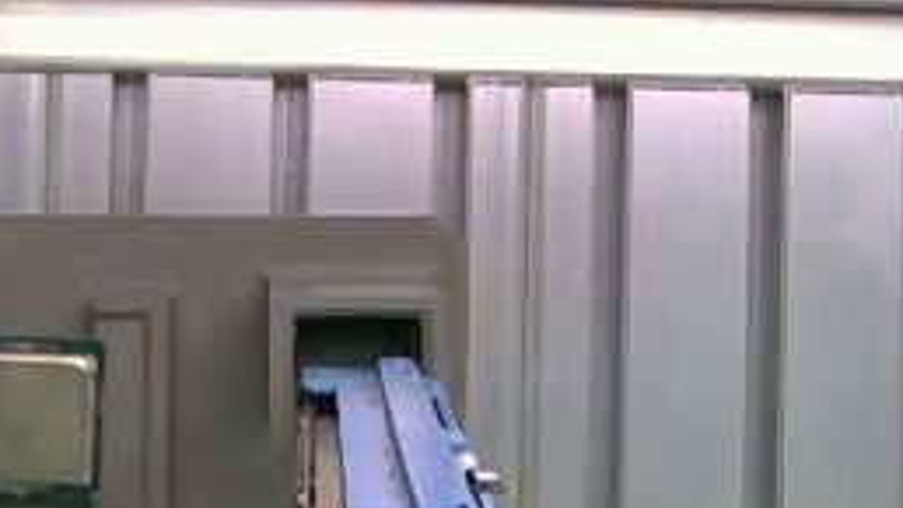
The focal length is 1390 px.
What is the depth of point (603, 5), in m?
0.348
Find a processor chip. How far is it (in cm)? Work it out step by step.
Pixel: (19, 390)
Edges: (21, 341), (21, 495)
Size in pixels = 495 - 341 = 154 px
True size ~ 3.5 cm
Distance = focal length * true size / size in pixels = 1390 * 3.5 / 154 = 31.6 cm
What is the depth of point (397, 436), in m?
0.198
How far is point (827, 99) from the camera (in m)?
0.348
